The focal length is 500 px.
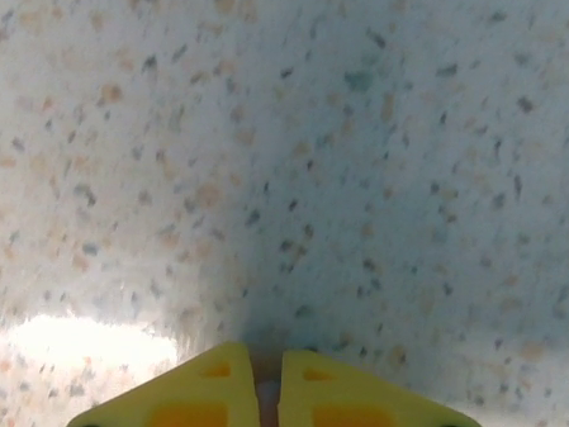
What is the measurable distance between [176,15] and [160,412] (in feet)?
0.204

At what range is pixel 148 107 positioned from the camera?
0.280 ft

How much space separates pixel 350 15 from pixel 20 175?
66 mm

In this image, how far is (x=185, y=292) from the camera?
0.311 feet

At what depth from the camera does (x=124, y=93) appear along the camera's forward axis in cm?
8.5

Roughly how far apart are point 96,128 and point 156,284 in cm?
3.1

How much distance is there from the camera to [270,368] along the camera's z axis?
86mm

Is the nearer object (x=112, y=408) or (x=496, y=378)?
(x=112, y=408)

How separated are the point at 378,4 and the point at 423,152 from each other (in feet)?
0.084

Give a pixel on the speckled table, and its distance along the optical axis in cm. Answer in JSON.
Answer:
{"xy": [387, 108], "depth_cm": 8.3}

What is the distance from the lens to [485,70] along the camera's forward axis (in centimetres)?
8.1

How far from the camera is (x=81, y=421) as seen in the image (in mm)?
65

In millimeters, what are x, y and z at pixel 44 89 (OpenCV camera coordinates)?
(-43, -22, 85)

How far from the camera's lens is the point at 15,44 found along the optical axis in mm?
83

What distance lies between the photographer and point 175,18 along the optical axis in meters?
0.081

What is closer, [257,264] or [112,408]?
[112,408]

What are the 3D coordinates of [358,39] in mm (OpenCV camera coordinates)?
(12, -29, 81)
